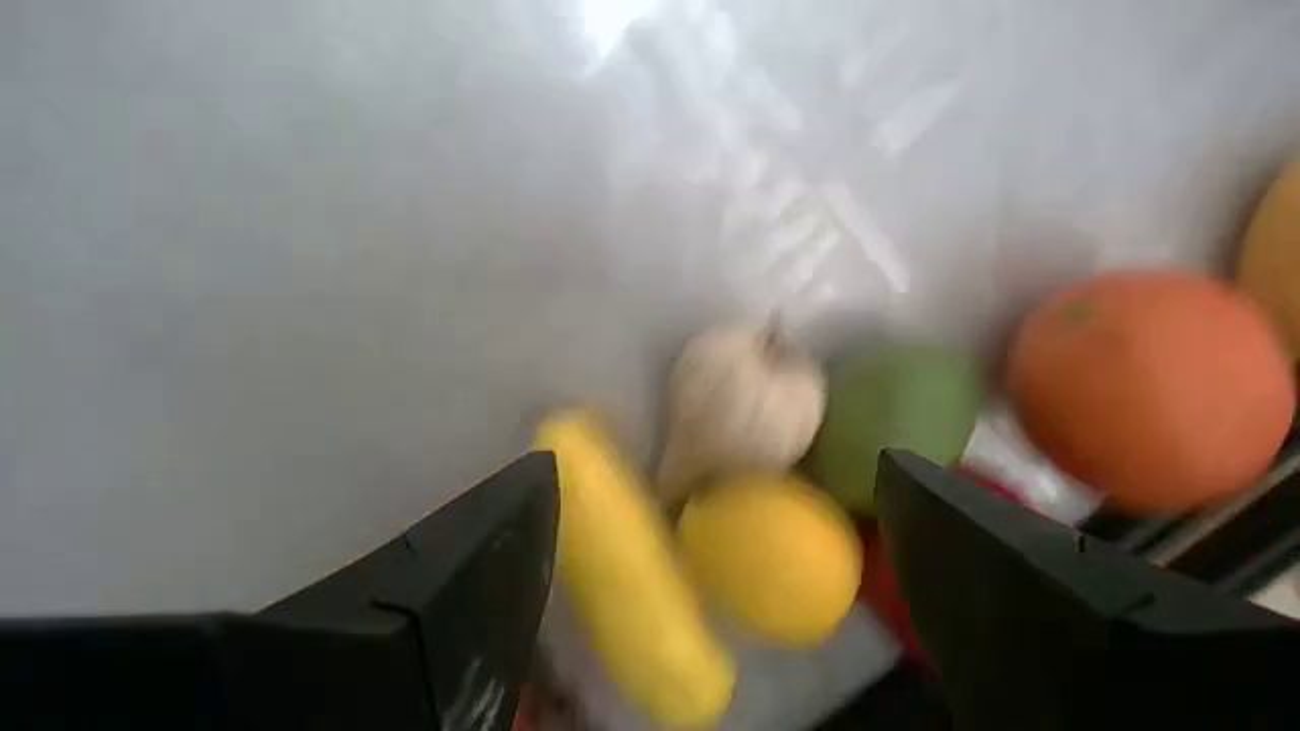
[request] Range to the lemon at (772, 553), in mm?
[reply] 204
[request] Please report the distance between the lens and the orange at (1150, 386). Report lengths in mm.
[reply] 193
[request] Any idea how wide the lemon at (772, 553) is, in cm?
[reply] 6.2
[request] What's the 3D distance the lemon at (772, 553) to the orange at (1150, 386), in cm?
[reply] 12.2
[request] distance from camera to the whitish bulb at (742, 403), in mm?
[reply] 192
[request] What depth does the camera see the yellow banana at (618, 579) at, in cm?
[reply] 20.8
